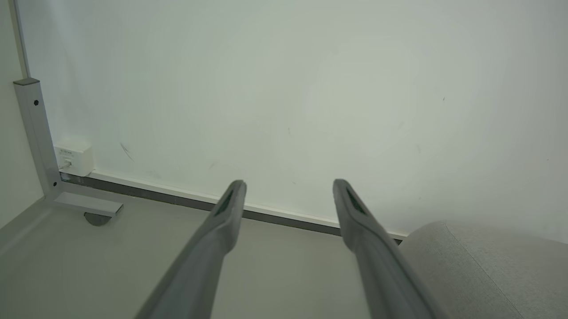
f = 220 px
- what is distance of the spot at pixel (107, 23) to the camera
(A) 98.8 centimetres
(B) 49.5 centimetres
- B
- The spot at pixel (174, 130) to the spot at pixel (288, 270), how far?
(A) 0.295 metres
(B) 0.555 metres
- B
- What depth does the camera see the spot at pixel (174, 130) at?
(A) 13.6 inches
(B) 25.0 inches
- B
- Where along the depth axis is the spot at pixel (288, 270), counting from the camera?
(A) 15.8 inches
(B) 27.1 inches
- B
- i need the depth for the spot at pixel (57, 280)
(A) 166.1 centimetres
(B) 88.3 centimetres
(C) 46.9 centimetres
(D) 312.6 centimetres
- C
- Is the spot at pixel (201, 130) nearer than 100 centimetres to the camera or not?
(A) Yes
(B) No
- A
